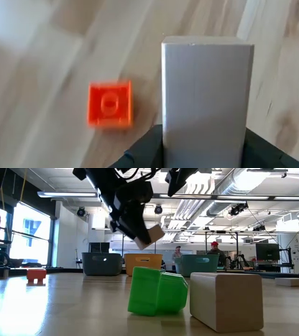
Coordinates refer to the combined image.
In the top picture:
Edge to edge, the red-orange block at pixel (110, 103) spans 34 mm.
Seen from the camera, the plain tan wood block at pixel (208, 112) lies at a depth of 81 mm.
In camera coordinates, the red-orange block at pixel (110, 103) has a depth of 180 mm.
